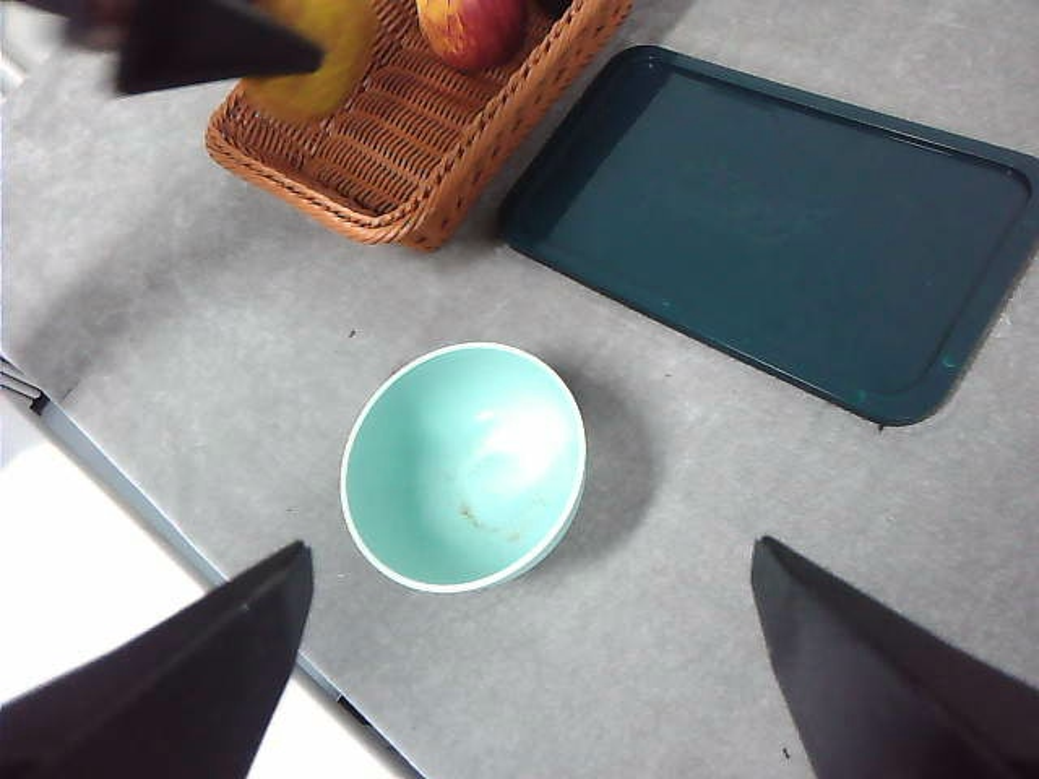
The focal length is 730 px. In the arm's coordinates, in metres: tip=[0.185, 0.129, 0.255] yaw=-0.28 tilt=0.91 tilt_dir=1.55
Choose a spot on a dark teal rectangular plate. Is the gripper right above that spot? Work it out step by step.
Dark teal rectangular plate: at (781, 228)
Going straight down, the gripper lands at: (696, 700)
Offset right in the picture ≈ 0.070 m
Offset up in the picture ≈ 0.232 m
Picture right, in the arm's axes = (cos(yaw), sin(yaw)) = (cos(-0.28), sin(-0.28)) = (0.961, -0.276)
Picture up, in the arm's axes = (-sin(yaw), cos(yaw)) = (0.276, 0.961)
Move = offset right × picture right + offset up × picture up = 0.070 × (0.961, -0.276) + 0.232 × (0.276, 0.961) = (0.131, 0.204) m
Goal = tip + move = (0.185, 0.129) + (0.131, 0.204) = (0.316, 0.333) m
Distance to move = √(0.131² + 0.204²) = 0.242 m
Lined up (within 0.02 m)? 0.242 ≥ 0.02, so no
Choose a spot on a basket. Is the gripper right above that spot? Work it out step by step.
Basket: at (406, 130)
Going straight down, the gripper lands at: (696, 700)
Offset right in the picture ≈ -0.154 m
Offset up in the picture ≈ 0.356 m
Picture right, in the arm's axes = (cos(yaw), sin(yaw)) = (cos(-0.28), sin(-0.28)) = (0.961, -0.276)
Picture up, in the arm's axes = (-sin(yaw), cos(yaw)) = (0.276, 0.961)
Move = offset right × picture right + offset up × picture up = -0.154 × (0.961, -0.276) + 0.356 × (0.276, 0.961) = (-0.050, 0.385) m
Goal = tip + move = (0.185, 0.129) + (-0.050, 0.385) = (0.135, 0.514) m
Distance to move = √((-0.050)² + 0.385²) = 0.388 m
Lined up (within 0.02 m)? 0.388 ≥ 0.02, so no
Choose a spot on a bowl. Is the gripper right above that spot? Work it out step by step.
Bowl: at (461, 468)
Going straight down, the gripper lands at: (696, 700)
Offset right in the picture ≈ -0.112 m
Offset up in the picture ≈ 0.117 m
Picture right, in the arm's axes = (cos(yaw), sin(yaw)) = (cos(-0.28), sin(-0.28)) = (0.961, -0.276)
Picture up, in the arm's axes = (-sin(yaw), cos(yaw)) = (0.276, 0.961)
Move = offset right × picture right + offset up × picture up = -0.112 × (0.961, -0.276) + 0.117 × (0.276, 0.961) = (-0.075, 0.143) m
Goal = tip + move = (0.185, 0.129) + (-0.075, 0.143) = (0.110, 0.272) m
Distance to move = √((-0.075)² + 0.143²) = 0.161 m
Lined up (within 0.02 m)? 0.161 ≥ 0.02, so no
